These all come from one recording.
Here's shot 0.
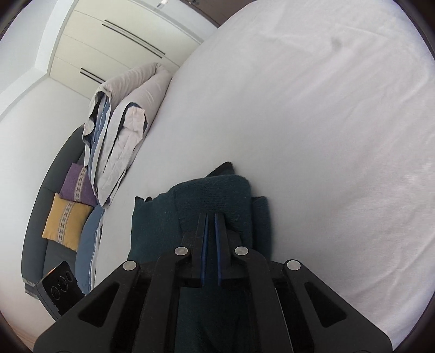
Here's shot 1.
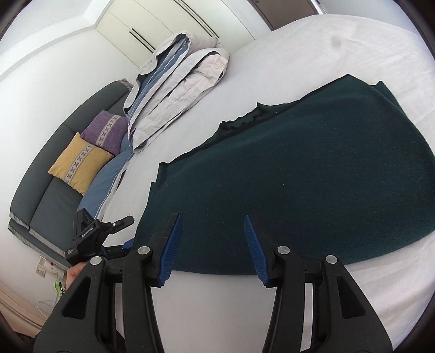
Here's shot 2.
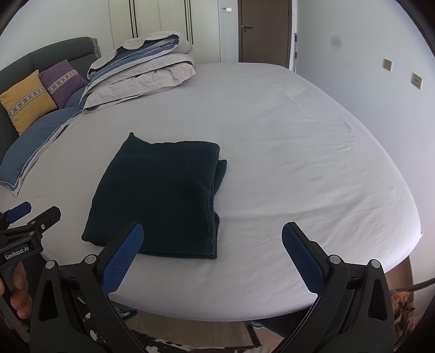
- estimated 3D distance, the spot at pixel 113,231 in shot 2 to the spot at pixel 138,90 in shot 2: 770 millimeters.
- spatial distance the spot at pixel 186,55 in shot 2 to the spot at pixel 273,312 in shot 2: 1055 millimeters.
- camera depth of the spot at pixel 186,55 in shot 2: 734 millimeters.
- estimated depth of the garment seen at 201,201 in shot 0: 148 millimeters.
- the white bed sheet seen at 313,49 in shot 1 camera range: 324 millimeters.
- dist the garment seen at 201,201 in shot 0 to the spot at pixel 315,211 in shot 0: 95 millimeters.
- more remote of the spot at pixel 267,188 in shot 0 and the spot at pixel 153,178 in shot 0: The spot at pixel 153,178 in shot 0.
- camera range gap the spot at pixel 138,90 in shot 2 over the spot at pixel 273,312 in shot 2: 541 millimeters.
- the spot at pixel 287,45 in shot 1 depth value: 465 millimeters.
